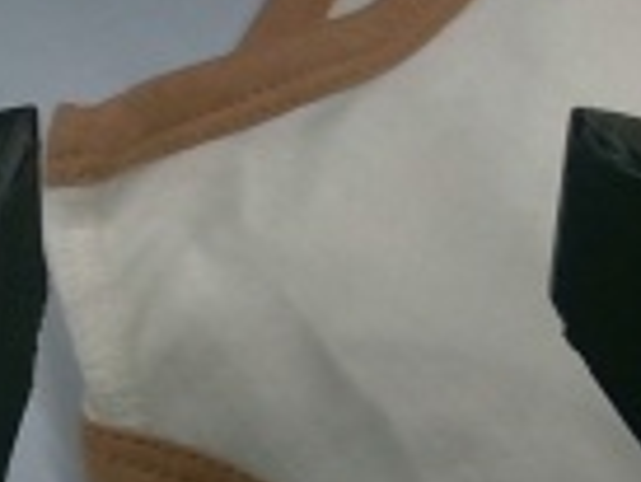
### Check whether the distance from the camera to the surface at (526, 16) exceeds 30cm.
no

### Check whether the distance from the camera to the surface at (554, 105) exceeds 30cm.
no

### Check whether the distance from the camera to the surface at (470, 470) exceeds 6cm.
yes

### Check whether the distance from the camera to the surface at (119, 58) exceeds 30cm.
no

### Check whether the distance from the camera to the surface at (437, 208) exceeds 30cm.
no

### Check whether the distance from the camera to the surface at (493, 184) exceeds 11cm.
yes

